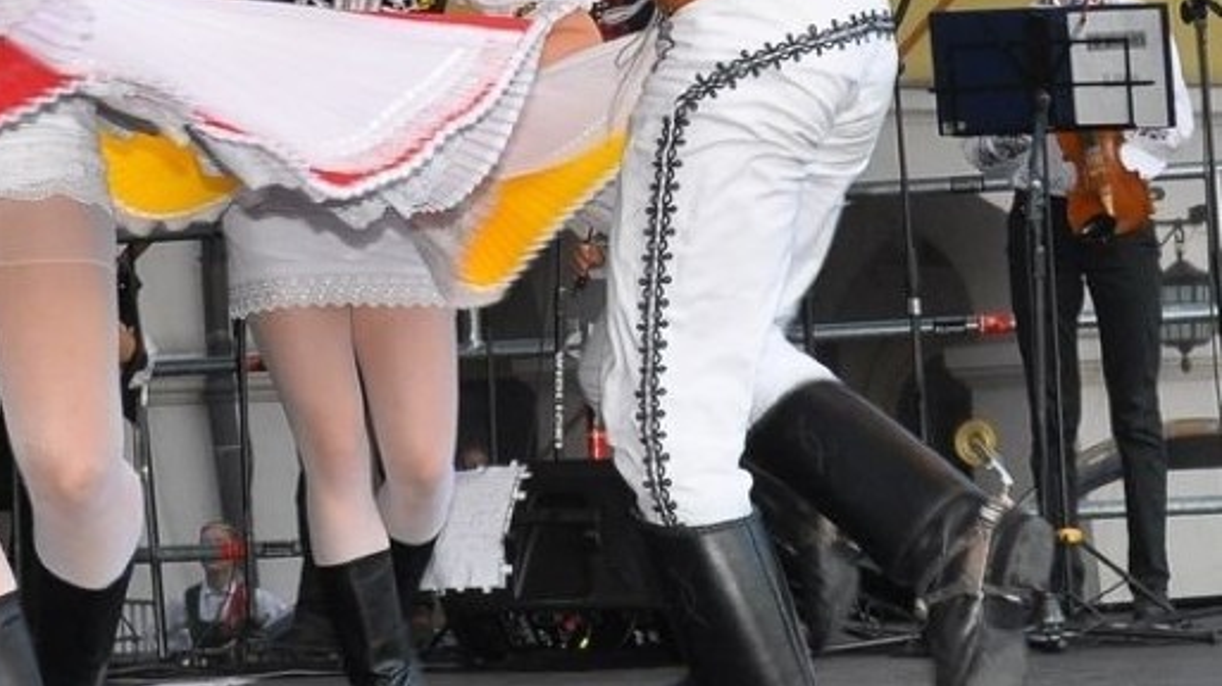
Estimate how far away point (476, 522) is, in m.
8.273
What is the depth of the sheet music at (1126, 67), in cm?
882.8
